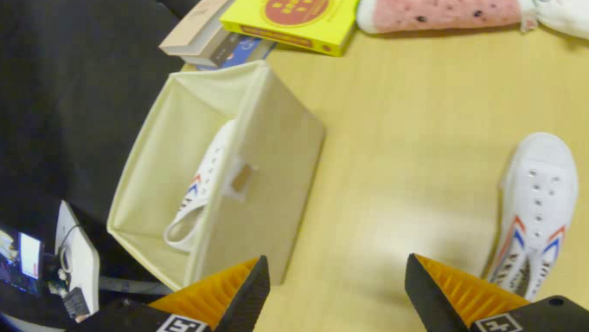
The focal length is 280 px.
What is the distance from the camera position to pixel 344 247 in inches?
13.09

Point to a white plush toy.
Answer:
(582,9)

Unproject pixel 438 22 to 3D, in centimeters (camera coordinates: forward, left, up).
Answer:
(33.1, -21.3, 25.2)

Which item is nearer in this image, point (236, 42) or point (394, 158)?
point (394, 158)

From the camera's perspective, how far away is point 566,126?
0.22 meters

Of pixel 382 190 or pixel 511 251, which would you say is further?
pixel 382 190

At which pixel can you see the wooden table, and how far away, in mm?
(422, 117), 337 mm

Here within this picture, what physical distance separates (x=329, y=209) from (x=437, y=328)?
275 mm

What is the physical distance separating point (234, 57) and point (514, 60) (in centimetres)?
51.3

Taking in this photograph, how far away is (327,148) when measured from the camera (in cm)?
39.2

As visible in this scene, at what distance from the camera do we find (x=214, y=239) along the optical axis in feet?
0.77

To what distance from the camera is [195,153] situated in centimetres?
45.3

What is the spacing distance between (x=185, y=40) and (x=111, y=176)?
72.6 centimetres

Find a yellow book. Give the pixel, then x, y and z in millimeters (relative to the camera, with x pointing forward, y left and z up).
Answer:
(292, 13), at (444, 15, 319)

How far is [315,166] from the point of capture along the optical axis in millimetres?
382

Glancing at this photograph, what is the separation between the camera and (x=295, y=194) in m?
0.35

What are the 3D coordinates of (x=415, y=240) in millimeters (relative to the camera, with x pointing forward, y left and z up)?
(291, -135, -102)

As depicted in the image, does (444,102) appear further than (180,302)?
Yes

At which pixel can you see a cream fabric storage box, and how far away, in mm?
(266, 169), 294 mm

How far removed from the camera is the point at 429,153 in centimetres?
31.7

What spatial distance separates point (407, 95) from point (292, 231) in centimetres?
26.4
